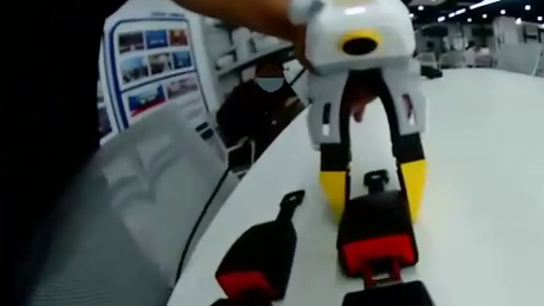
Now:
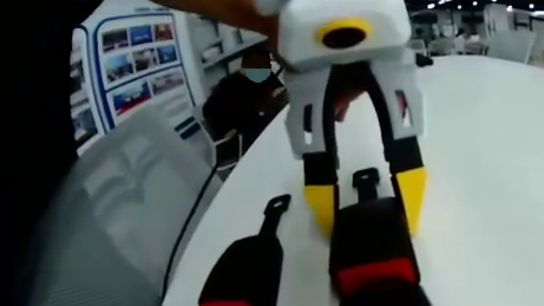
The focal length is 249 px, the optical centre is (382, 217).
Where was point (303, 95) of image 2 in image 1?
[324, 94]
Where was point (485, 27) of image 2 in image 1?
[495, 40]
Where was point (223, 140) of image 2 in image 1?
[235, 146]
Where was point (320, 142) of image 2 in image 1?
[336, 135]
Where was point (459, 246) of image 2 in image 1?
[459, 233]
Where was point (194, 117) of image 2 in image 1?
[207, 123]
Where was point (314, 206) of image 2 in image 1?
[328, 190]
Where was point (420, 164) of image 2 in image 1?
[422, 157]
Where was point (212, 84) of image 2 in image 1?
[226, 91]
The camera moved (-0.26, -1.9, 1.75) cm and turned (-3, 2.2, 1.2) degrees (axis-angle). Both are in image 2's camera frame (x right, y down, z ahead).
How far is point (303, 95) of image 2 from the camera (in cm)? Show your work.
Match in image 1: (324, 94)
Lens distortion: too large to triangulate
Estimated depth ≈ 14.5 cm
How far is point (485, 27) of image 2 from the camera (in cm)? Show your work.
Match in image 1: (495, 40)
Lens distortion: too large to triangulate
Estimated depth ≈ 409.0 cm
